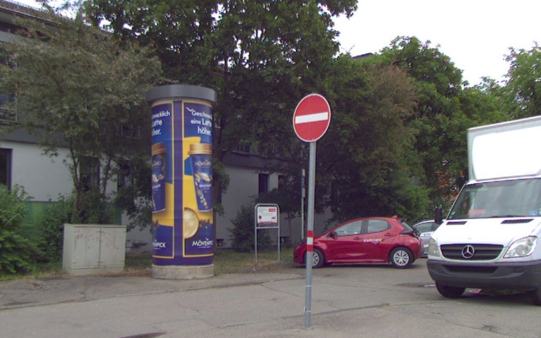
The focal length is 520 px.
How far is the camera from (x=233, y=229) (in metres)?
20.3

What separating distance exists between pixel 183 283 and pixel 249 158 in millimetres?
14623

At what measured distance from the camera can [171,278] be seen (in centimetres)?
1101

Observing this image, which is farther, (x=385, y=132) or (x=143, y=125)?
(x=385, y=132)

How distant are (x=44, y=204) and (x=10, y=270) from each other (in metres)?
3.09

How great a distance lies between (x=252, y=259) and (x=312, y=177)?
14.8ft

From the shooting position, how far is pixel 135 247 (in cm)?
1948

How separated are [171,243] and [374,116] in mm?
10748

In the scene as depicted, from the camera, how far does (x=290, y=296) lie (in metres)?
9.04

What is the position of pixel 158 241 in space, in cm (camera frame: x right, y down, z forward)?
(-253, 157, 1134)

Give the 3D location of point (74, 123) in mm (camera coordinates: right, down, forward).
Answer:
(-4160, -924, 10781)

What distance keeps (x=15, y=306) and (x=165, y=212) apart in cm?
392

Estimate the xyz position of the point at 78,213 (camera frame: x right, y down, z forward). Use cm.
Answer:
(-520, 113, 1357)

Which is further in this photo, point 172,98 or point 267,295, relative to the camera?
point 172,98

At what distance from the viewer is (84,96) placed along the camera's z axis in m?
12.1

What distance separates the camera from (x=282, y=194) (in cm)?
2210

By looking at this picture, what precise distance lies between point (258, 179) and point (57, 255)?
17.7 meters

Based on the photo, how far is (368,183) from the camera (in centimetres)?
2152

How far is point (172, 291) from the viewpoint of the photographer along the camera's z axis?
976 cm

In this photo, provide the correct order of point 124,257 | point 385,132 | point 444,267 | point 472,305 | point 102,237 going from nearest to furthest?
1. point 472,305
2. point 444,267
3. point 102,237
4. point 124,257
5. point 385,132

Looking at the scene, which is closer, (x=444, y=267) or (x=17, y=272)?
(x=444, y=267)

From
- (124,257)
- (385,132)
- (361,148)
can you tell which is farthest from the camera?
(385,132)

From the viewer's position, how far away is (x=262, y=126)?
1545 cm
